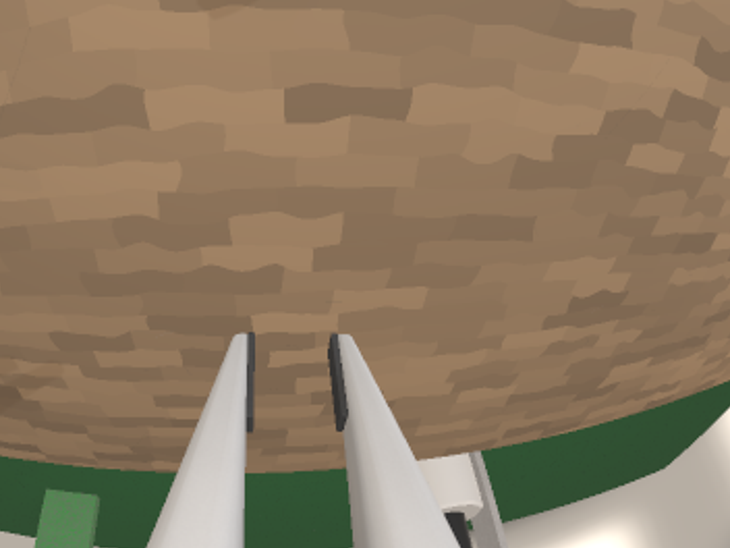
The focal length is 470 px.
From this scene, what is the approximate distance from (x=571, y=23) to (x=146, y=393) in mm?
263

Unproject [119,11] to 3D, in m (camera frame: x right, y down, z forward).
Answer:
(-0.069, -0.078, 0.108)

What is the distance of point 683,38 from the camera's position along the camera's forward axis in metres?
0.151

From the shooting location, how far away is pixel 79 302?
0.585 feet

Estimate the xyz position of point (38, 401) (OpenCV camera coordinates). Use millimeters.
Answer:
(-190, 82, 223)

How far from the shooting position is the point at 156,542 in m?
0.074

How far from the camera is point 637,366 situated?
326 mm

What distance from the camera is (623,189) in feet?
0.651

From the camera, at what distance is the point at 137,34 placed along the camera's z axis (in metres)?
0.114

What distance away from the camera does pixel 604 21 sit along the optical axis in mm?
142

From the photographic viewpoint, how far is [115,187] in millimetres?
147

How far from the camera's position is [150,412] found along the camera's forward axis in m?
0.243

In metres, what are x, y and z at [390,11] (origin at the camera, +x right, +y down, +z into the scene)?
(0.011, -0.079, 0.128)

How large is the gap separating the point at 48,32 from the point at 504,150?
165 mm

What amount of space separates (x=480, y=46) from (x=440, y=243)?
0.272 ft
